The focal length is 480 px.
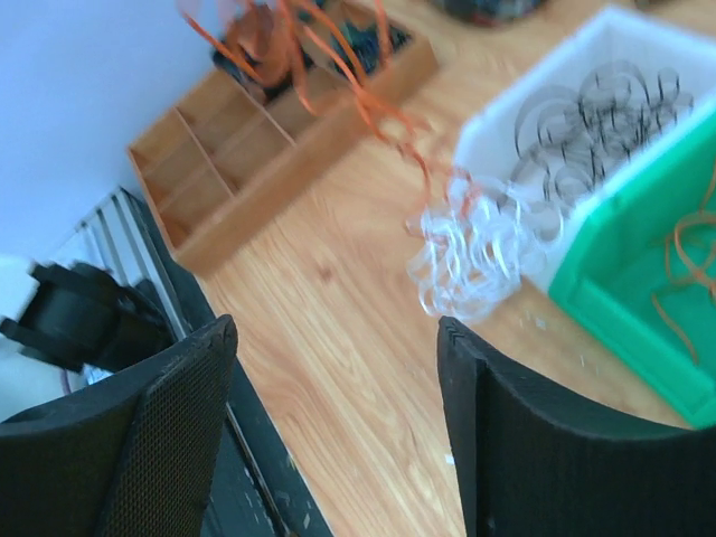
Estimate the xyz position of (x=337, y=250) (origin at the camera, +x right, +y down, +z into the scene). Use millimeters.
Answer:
(-20, -18, 466)

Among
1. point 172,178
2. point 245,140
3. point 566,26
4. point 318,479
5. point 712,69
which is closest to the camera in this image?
point 712,69

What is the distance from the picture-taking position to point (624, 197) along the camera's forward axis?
279 mm

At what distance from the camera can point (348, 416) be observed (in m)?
0.380

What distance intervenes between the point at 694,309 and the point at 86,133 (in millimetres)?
699

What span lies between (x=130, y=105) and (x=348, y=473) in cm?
56.0

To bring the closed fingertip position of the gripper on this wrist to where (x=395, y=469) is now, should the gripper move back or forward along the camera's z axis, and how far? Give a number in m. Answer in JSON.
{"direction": "forward", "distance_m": 0.195}

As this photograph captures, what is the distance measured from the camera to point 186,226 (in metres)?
0.566

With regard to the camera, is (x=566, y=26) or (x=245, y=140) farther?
(x=245, y=140)

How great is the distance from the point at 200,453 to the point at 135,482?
34 millimetres

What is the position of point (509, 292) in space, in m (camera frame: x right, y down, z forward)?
(0.116, 0.018, 0.368)

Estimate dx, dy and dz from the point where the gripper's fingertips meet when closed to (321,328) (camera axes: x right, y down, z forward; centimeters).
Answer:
(-2.6, 3.5, 28.2)

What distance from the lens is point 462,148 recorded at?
1.198 feet

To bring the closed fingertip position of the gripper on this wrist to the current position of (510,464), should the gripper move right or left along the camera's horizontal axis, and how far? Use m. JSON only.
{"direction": "right", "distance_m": 0.032}

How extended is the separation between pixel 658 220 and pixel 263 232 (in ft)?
1.206

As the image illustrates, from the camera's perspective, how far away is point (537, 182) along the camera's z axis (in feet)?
1.309

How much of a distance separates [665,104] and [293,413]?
37.3 centimetres

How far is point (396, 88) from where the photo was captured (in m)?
0.506

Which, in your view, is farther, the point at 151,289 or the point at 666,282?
the point at 151,289

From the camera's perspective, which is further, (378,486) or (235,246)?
(235,246)

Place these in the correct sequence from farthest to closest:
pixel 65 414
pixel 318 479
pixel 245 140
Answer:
pixel 245 140, pixel 318 479, pixel 65 414

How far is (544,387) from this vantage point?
0.090 metres

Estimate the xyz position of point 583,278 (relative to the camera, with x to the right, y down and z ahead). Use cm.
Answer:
(14.2, 0.6, 30.3)

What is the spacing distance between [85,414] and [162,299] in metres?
0.507

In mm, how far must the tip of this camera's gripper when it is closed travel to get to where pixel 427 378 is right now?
233

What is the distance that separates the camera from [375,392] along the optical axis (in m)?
0.379

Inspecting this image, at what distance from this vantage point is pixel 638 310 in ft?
1.043
